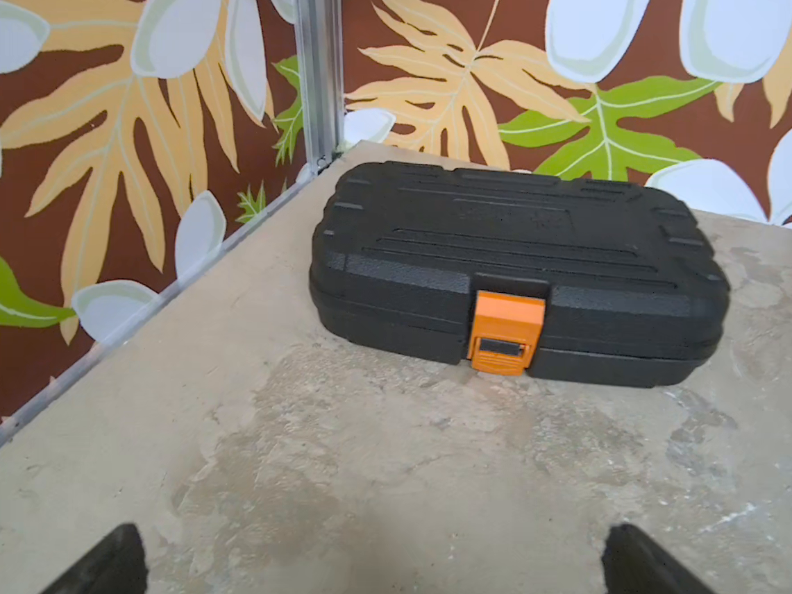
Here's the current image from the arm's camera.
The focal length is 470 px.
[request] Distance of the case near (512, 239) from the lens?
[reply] 11.0 in, roughly.
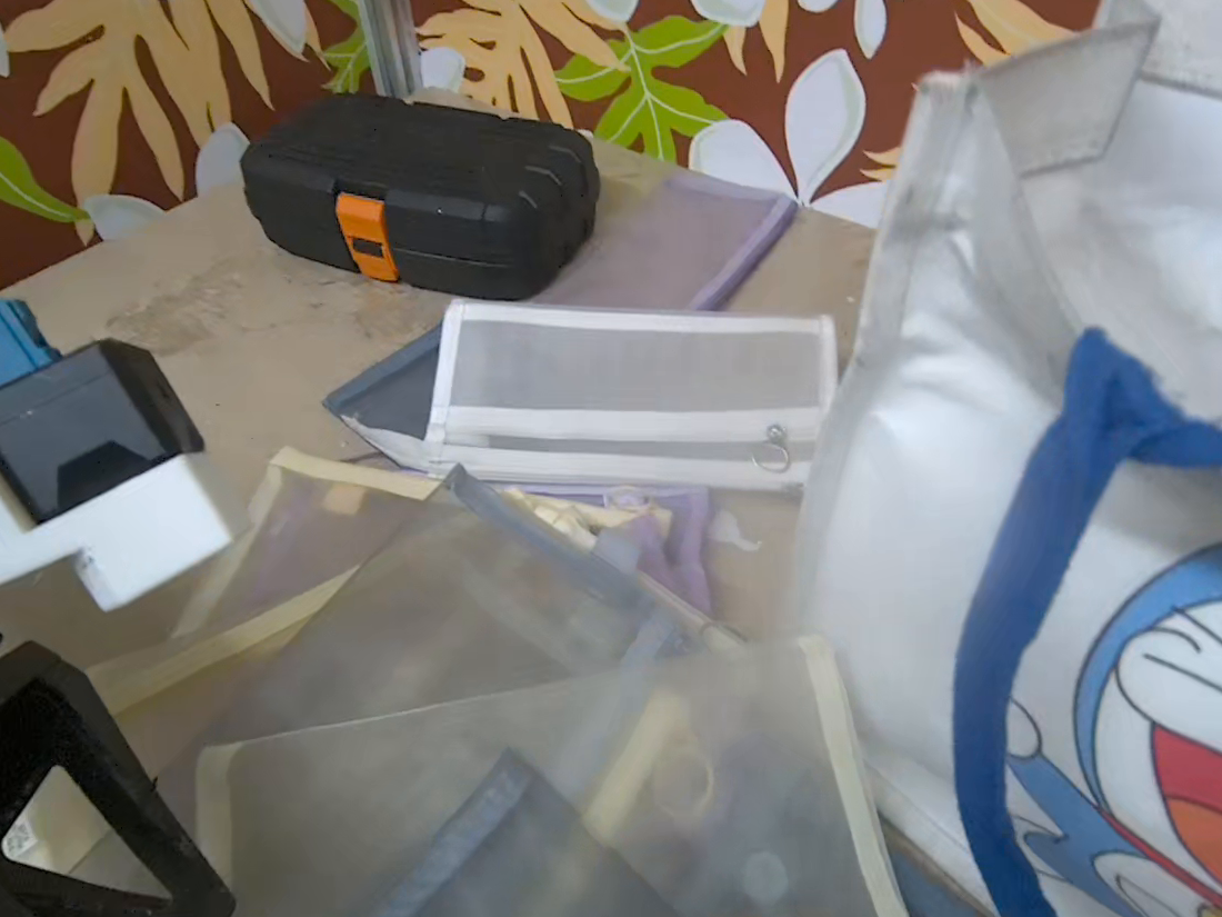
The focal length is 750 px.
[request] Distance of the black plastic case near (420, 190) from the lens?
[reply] 19.5 in, roughly.
